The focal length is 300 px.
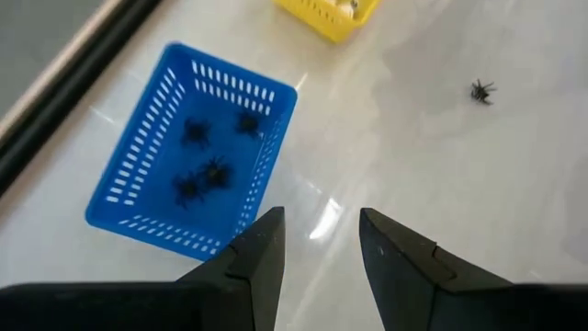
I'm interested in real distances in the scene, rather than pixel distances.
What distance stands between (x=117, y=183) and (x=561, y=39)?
542 millimetres

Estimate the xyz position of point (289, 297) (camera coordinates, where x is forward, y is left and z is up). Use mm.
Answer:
(276, 6, -120)

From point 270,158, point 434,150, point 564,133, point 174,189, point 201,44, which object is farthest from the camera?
point 564,133

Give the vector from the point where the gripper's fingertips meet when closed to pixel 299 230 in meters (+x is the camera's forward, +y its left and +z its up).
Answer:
(0.178, 0.007, -0.041)

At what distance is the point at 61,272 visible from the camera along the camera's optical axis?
248 millimetres

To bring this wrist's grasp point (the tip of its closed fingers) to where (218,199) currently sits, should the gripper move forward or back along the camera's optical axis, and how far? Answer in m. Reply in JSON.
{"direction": "forward", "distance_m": 0.166}

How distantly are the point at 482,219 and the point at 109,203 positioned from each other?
1.183 feet

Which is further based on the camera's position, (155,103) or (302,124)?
(302,124)

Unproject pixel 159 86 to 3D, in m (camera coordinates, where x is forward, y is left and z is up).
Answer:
(0.240, 0.111, 0.066)

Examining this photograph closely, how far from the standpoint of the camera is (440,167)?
32.5 centimetres

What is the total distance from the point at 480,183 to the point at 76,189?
40.6 centimetres

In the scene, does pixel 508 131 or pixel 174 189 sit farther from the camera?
pixel 508 131

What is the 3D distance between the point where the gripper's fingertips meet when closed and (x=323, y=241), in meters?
0.19

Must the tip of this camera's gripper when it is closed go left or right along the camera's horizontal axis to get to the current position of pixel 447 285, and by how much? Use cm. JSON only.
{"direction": "right", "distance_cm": 1.9}

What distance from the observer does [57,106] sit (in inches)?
10.07

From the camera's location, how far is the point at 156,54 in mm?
293

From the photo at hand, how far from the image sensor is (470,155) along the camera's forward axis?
13.15 inches

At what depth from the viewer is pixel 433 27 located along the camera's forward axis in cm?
35.6

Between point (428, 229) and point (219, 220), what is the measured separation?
0.21 metres

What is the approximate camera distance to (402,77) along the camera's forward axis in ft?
1.10

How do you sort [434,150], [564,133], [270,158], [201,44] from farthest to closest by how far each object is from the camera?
1. [564,133]
2. [434,150]
3. [201,44]
4. [270,158]

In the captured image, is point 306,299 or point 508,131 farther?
point 508,131

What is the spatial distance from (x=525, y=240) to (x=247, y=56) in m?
0.36

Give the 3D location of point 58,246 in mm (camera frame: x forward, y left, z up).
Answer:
(251, 203, -67)

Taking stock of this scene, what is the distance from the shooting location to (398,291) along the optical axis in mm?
76

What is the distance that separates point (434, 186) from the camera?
1.050 ft

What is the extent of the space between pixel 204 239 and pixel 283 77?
0.585 feet
